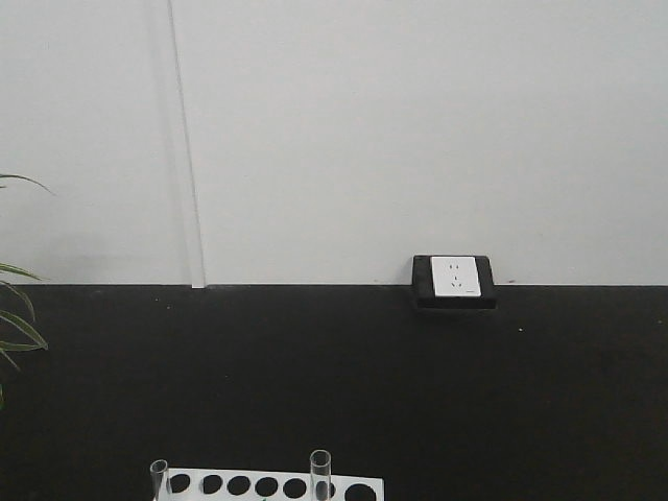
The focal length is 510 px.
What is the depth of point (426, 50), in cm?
86.7
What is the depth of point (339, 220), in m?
1.00
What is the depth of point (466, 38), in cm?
85.9
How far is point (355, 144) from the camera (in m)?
0.93
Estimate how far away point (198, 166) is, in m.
0.95
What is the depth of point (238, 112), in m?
0.91
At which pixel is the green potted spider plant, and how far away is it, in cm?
(40, 344), 86.5 cm
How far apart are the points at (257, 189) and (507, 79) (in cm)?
48.7
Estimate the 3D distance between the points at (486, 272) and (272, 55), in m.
0.56
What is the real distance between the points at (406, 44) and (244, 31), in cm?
27.2
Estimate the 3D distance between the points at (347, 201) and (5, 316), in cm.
61.1
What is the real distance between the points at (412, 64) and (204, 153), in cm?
40.3
